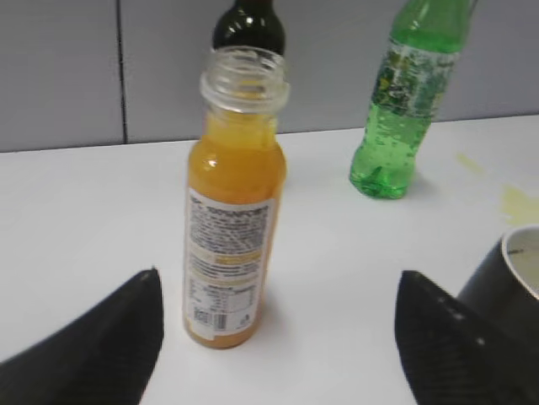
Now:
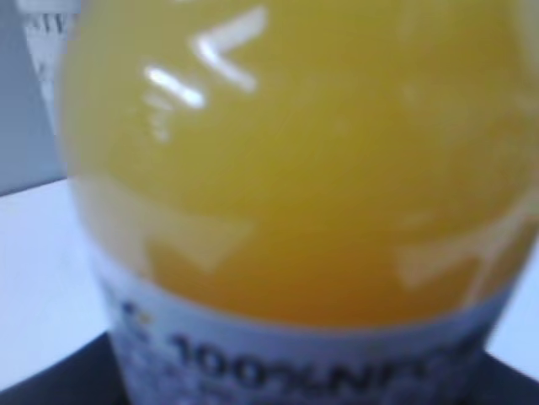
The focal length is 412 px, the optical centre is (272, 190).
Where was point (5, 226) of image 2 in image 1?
[152, 167]
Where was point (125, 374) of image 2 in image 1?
on the gripper
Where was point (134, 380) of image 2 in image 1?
on the gripper
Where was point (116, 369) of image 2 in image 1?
on the gripper
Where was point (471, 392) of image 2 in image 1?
on the gripper
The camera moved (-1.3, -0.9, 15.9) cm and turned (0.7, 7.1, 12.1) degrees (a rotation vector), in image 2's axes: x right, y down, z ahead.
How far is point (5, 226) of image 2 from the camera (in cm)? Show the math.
Match in image 1: (152, 167)
Lens distortion: small
Corrected for the turn = (152, 167) rotated by (-0.7, -7.1, -12.1) degrees = (93, 203)
Shift in x = 93 − 5 = 88 px
Pixels from centre = 93 − 272 = -179 px
Depth = (focal length × move right − pixels from centre × move ahead) ÷ shift = (412 × (-1.3) − (-179) × 15.9) ÷ 88 = (-535.6 − (-2846.1)) ÷ 88 = 2310.5 ÷ 88 = 26.3 cm
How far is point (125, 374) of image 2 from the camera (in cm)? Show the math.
Match in image 1: it moves with the camera, so can't triangulate
Depth by eye ≈ 7.0 cm
